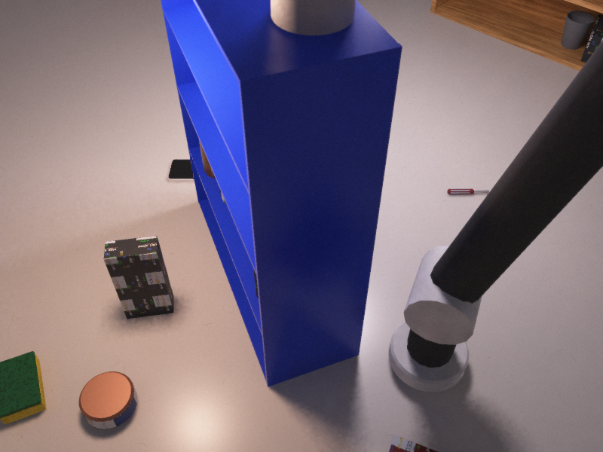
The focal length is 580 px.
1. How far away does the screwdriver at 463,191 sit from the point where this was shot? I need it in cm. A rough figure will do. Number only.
126
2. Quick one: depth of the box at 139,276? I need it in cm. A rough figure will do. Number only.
97
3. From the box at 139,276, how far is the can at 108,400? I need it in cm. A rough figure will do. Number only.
20
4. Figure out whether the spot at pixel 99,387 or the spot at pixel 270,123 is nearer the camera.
spot at pixel 270,123
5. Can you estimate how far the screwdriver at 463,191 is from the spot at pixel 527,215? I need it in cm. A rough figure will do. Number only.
62
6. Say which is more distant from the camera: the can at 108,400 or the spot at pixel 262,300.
can at 108,400
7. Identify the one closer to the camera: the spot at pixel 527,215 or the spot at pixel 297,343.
spot at pixel 527,215
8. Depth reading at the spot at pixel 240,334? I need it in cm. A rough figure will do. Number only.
103
